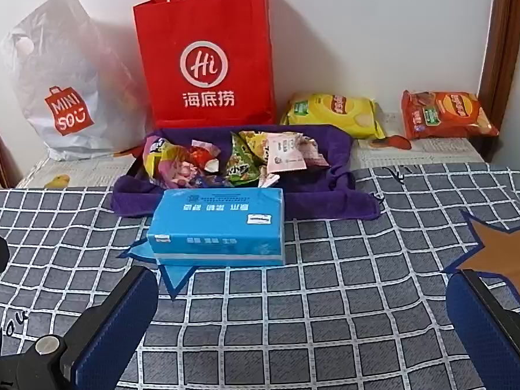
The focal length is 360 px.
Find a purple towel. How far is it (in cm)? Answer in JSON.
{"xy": [316, 192], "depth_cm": 50.7}
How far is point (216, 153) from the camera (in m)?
0.591
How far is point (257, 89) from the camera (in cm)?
59.7
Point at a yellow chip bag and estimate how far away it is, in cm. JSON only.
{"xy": [352, 113], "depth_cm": 66.3}
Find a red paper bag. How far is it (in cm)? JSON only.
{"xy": [206, 53], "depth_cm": 55.9}
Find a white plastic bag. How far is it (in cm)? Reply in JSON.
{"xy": [77, 92], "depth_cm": 53.4}
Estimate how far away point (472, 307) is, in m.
0.090
